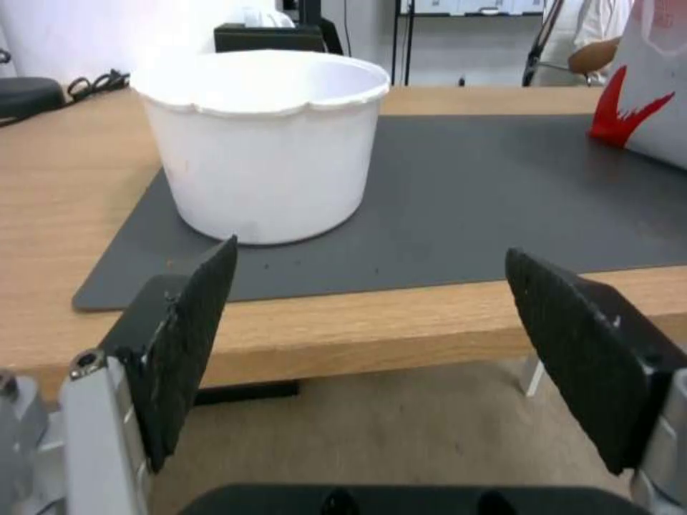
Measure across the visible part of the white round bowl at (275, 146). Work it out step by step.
Real size ~ 18.1 cm
Opposite edges: (159, 152), (372, 142)
Size in the image = sqrt((372 - 159)**2 + (152 - 142)**2) = 213 px
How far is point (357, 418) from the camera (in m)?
1.111
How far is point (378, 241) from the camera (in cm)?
31.2
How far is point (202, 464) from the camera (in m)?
0.995
